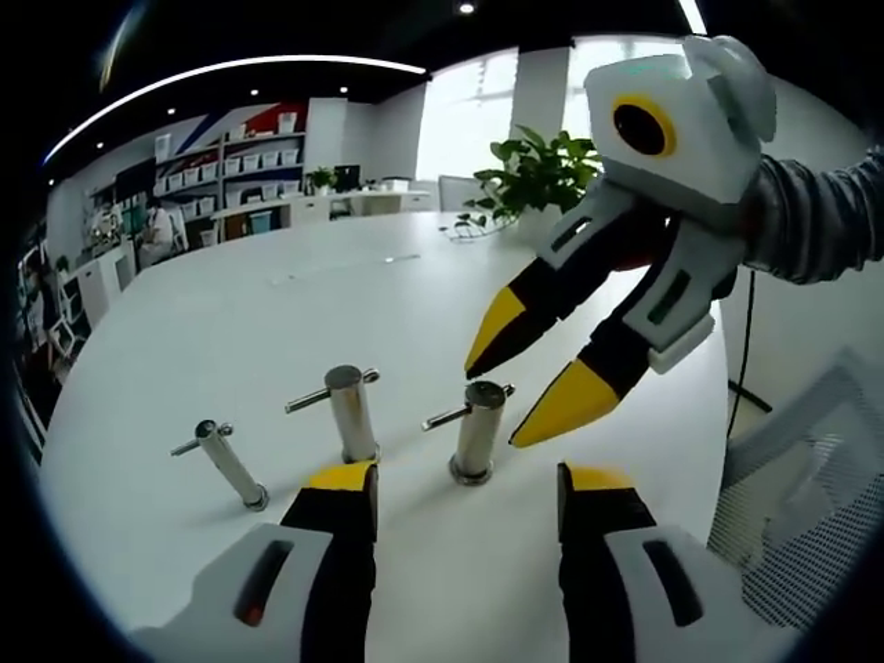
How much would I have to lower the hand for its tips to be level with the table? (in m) 0.046
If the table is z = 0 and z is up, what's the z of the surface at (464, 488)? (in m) 0.000
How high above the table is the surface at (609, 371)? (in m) 0.099
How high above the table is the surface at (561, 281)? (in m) 0.117
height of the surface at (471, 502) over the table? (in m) 0.000
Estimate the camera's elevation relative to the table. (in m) 0.154
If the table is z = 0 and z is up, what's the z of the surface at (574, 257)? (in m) 0.128
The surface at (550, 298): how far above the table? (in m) 0.108
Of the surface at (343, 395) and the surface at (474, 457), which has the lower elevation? surface at (474, 457)
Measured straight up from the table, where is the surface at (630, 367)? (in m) 0.103
